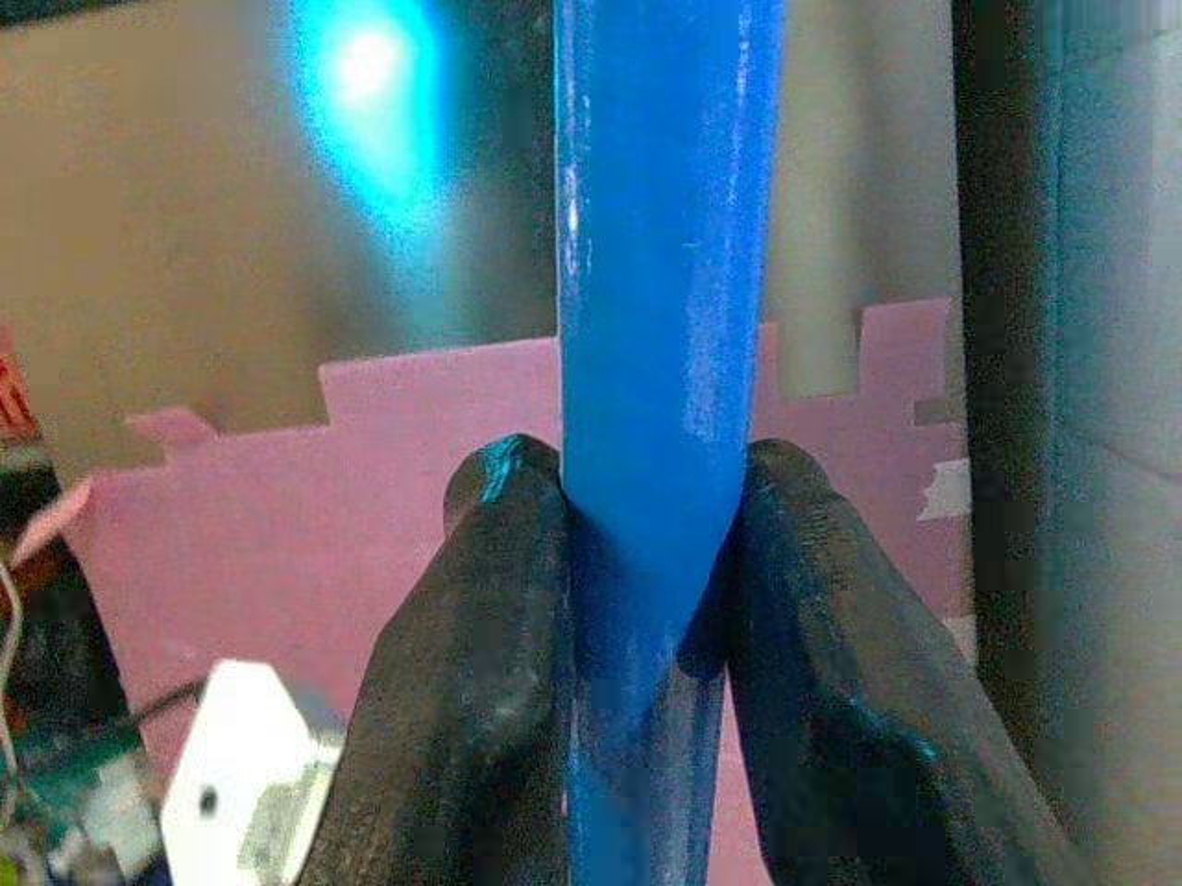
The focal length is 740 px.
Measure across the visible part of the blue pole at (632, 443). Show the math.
Actual span ≈ 1.9 cm
Opposite edges: (564, 443), (745, 443)
Apparent span = 745 - 564 = 181 px
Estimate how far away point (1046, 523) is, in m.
0.502
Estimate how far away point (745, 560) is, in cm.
8.1
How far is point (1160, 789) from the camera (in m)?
0.443
